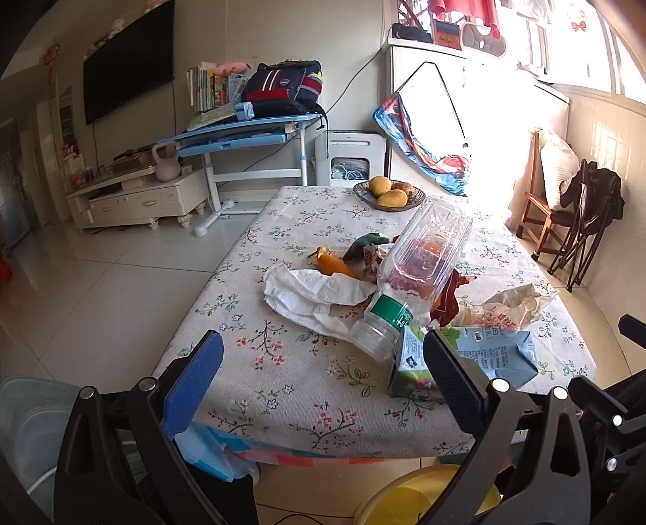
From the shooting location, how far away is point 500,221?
0.418 meters

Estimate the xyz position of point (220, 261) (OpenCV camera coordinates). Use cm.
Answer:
(-47.6, -0.5, 110.3)

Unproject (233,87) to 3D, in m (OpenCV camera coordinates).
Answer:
(-0.498, -0.994, 1.092)

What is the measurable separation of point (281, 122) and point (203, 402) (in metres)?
1.002

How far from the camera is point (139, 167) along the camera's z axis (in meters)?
1.194

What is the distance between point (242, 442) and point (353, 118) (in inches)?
58.09

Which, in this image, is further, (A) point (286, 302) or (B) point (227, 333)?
(A) point (286, 302)

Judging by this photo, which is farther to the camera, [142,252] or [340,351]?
[142,252]

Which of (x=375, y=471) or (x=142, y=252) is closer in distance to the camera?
(x=375, y=471)

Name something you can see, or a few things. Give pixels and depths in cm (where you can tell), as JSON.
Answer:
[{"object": "yellow bin", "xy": [420, 501]}, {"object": "blue desk", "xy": [242, 133], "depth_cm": 98.7}, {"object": "fruit bowl", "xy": [388, 194], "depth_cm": 45.3}, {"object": "red wrapper", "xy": [448, 299], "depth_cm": 22.8}, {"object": "floral tablecloth", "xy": [283, 376], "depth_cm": 19.5}, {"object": "light-blue drink carton", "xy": [497, 355], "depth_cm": 15.2}]

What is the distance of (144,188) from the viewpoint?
1227 mm

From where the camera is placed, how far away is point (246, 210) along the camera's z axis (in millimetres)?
1482

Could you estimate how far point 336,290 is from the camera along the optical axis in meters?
0.257

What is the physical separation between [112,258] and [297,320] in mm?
1592

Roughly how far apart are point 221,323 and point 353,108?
1374 mm

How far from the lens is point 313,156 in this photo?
1.256 meters

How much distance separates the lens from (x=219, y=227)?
4.449 feet

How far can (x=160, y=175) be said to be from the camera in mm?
1195
